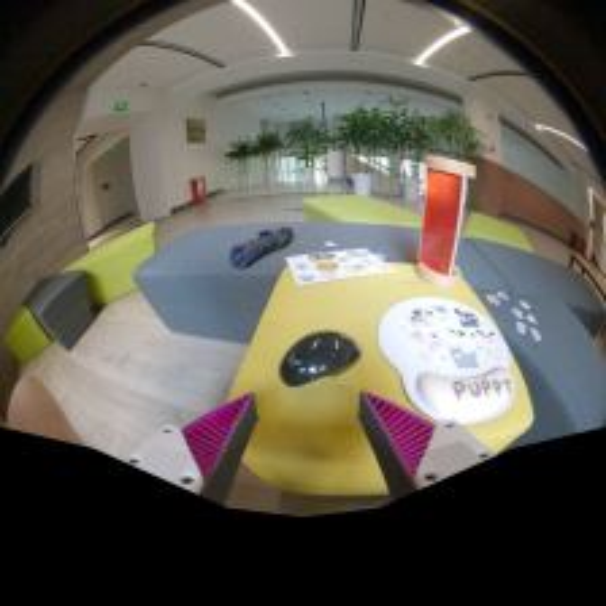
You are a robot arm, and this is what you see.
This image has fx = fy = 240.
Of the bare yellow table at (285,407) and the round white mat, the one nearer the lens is the bare yellow table.
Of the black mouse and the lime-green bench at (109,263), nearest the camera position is the black mouse.
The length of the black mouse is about 9.2cm.
